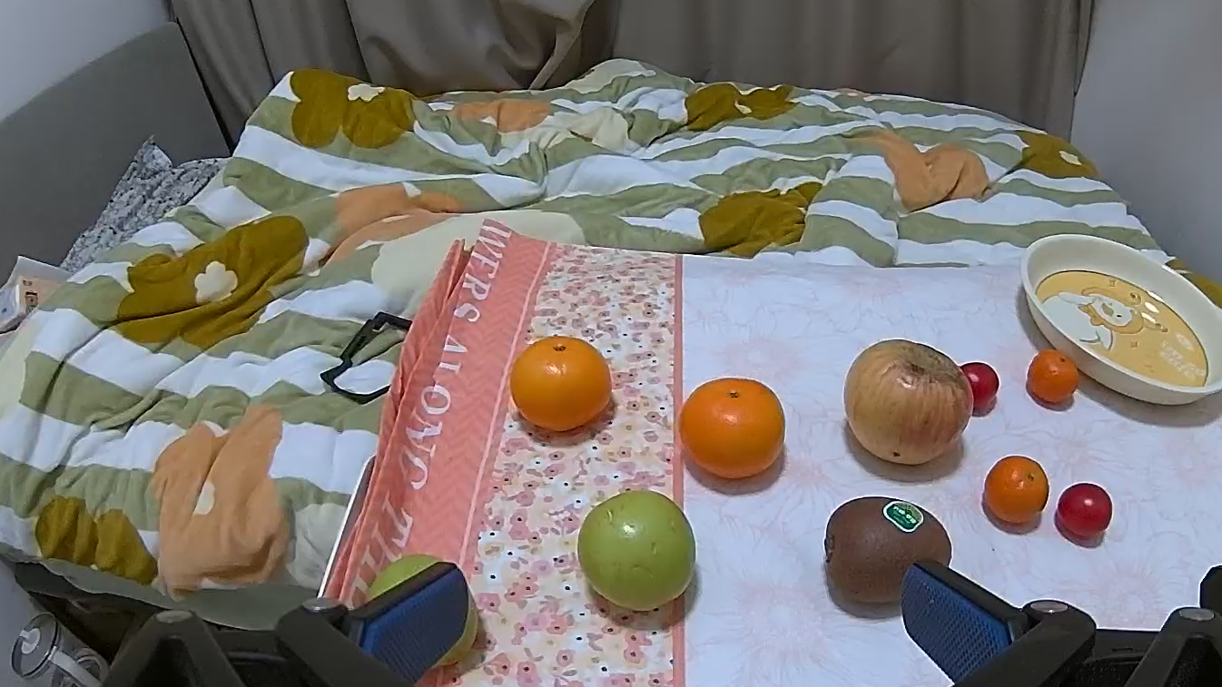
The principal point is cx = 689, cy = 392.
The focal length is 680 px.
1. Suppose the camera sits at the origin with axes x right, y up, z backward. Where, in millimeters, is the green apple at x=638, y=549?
[-19, -58, -290]
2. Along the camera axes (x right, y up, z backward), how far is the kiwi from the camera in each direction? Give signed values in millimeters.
[88, -55, -299]
